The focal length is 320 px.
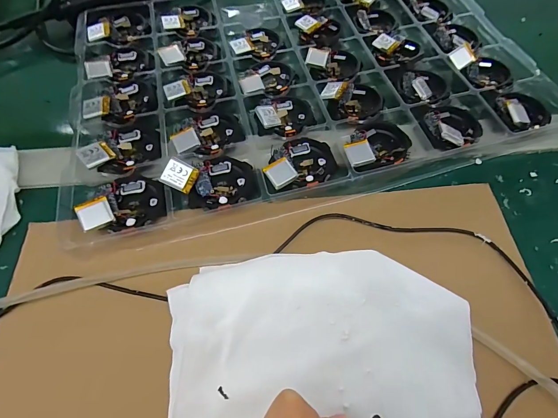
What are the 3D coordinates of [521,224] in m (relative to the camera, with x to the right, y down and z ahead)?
(0.195, 0.013, 0.235)

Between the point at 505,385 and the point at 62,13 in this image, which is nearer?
the point at 505,385

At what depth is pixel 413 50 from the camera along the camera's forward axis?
329 millimetres

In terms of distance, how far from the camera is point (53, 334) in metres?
0.255

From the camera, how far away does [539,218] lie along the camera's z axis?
23.6 cm

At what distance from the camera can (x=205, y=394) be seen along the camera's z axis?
0.196 meters

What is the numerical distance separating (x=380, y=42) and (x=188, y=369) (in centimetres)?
34.6

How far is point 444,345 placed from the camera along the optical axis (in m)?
0.190

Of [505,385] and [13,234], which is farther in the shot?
[13,234]

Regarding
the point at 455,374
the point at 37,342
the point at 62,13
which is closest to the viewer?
the point at 455,374

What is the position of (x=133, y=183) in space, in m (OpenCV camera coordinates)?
(-0.116, -0.020, 0.273)

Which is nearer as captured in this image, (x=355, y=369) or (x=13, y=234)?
(x=355, y=369)

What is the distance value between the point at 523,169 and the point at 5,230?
427mm

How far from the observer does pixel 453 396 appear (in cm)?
17.6

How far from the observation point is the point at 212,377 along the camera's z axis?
0.657 ft

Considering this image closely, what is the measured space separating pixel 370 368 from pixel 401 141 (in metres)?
0.187

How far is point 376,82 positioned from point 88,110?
0.274m

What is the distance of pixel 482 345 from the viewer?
0.195 metres

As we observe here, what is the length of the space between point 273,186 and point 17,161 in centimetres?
22.0

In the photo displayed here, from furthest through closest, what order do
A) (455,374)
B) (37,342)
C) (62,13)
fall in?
1. (62,13)
2. (37,342)
3. (455,374)

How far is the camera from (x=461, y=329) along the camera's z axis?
0.192 m

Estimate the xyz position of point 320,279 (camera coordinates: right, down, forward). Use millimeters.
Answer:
(30, 49, 218)

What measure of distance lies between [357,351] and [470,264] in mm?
110
